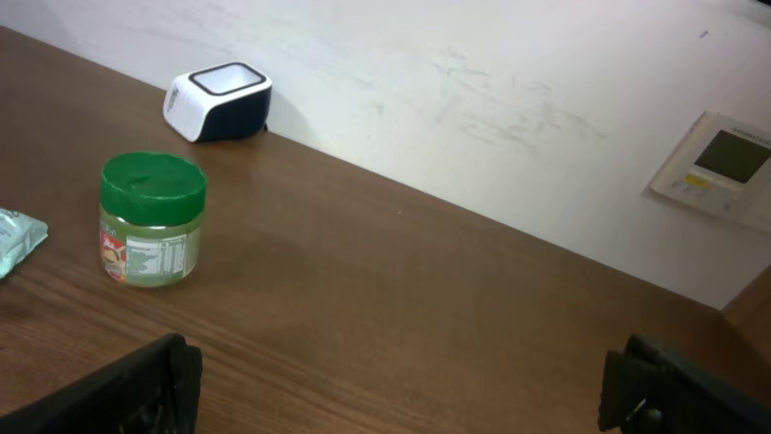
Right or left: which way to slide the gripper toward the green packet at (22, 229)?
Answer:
Left.
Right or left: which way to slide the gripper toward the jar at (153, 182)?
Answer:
Left.
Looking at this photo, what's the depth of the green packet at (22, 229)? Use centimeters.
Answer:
Around 26.7 centimeters.
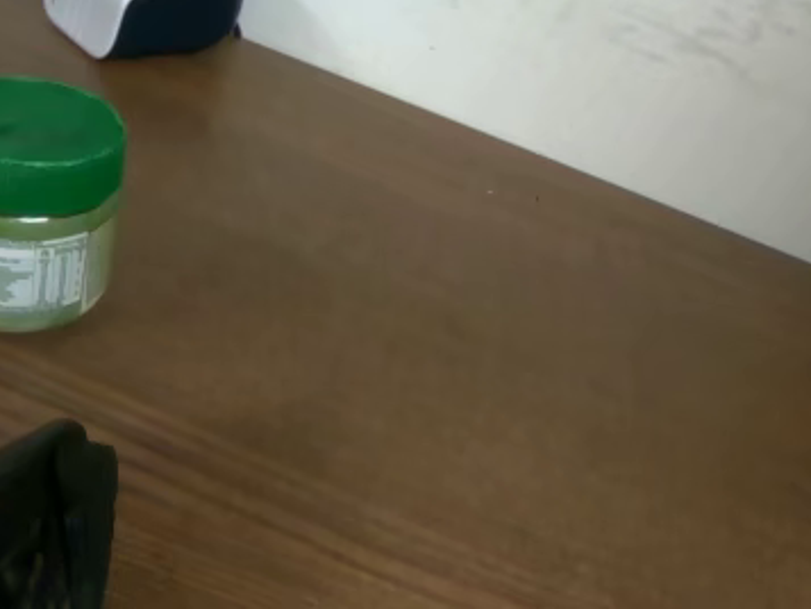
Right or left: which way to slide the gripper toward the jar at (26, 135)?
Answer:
Left.
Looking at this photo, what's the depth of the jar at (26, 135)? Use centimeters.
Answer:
Around 26.7 centimeters.
